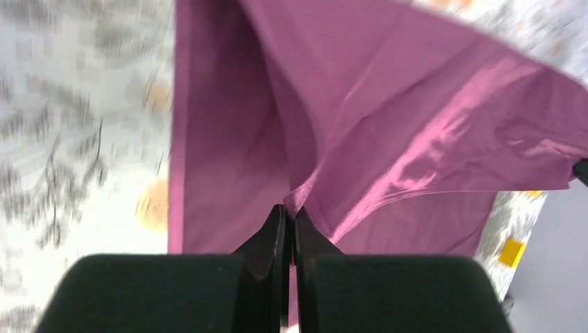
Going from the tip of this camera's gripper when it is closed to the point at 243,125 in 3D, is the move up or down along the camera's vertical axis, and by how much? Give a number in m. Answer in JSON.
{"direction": "up", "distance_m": 0.048}

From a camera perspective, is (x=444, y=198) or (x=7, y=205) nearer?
(x=7, y=205)

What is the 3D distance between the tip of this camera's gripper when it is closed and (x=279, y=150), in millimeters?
81

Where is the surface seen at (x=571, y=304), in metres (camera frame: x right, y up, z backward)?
(0.604, -0.296, -0.649)

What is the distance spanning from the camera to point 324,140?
0.242 m

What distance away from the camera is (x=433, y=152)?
0.329 metres

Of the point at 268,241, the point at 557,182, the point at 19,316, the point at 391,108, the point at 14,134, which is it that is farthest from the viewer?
the point at 557,182

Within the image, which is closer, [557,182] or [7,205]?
[7,205]

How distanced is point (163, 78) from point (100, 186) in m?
0.070

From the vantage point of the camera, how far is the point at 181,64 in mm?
168

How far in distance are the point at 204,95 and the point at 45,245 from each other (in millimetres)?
120

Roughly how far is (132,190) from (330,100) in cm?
15.2

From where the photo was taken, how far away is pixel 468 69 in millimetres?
312

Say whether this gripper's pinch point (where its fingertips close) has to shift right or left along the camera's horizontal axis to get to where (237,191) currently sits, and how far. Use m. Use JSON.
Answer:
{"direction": "left", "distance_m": 0.039}

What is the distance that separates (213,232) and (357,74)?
16.4 cm

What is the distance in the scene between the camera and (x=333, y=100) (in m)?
0.235

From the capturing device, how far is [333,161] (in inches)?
10.07

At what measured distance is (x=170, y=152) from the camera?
180 mm

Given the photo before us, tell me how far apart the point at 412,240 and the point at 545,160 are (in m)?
0.191

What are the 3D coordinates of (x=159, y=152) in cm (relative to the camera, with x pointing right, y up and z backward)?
(-8.1, 1.0, -17.6)

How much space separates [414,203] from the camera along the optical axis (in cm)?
34.8

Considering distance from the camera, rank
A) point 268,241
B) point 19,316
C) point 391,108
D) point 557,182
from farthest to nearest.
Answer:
point 557,182, point 391,108, point 19,316, point 268,241

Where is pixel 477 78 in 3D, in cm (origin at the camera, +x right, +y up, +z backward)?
(19.9, 10.0, -32.3)

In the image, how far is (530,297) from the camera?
2.332 feet

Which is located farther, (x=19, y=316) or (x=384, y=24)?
(x=384, y=24)

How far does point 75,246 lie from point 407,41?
286 millimetres

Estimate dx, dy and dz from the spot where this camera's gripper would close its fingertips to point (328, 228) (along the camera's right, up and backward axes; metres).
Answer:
(0.032, -0.035, -0.125)
